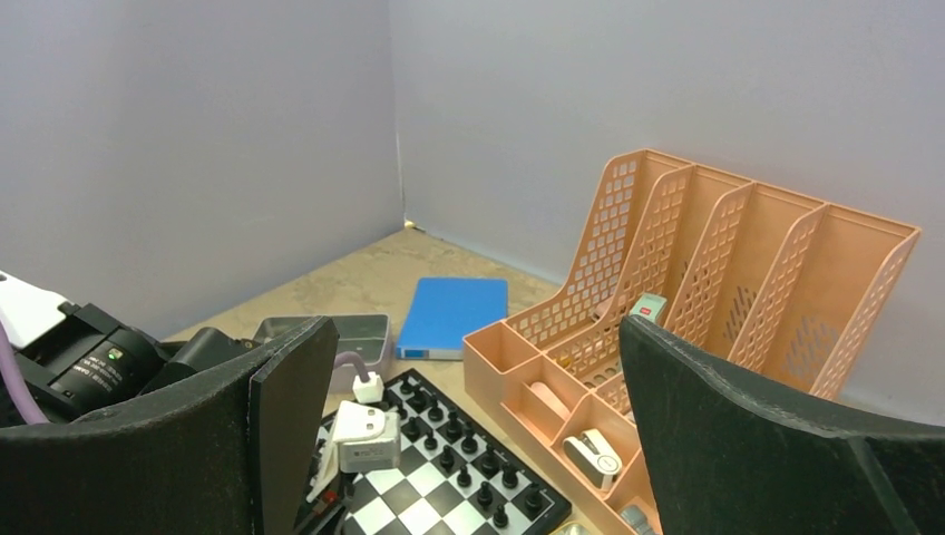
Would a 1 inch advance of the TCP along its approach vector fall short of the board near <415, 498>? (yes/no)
yes

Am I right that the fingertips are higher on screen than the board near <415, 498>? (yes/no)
yes

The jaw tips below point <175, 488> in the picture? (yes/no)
no

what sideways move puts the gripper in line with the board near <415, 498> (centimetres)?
left by 6.7

